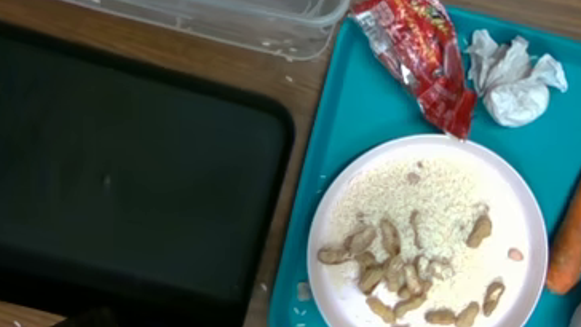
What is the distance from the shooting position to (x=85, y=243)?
1.398ft

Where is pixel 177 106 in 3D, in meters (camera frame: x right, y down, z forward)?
(-0.085, -0.045, 0.417)

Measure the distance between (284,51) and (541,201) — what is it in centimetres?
23.9

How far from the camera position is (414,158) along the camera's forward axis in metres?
0.396

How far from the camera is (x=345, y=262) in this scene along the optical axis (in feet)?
1.309

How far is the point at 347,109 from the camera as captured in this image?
40.7cm

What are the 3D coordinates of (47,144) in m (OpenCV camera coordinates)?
(-0.183, -0.015, 0.426)

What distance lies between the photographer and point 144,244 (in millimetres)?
423

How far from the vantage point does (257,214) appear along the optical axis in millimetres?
415

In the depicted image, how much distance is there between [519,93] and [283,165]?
0.189 meters

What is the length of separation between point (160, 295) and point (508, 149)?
298 mm

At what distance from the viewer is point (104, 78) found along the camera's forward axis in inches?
16.58

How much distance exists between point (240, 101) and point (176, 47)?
65 millimetres

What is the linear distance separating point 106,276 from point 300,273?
150 millimetres

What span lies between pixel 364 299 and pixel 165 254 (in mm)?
159

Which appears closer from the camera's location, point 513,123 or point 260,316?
point 513,123

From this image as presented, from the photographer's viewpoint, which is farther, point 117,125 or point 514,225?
point 117,125

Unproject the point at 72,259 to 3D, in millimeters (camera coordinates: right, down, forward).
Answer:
(-164, 73, 427)

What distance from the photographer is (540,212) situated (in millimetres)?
375

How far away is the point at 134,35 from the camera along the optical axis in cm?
42.0

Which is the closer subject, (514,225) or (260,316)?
(514,225)
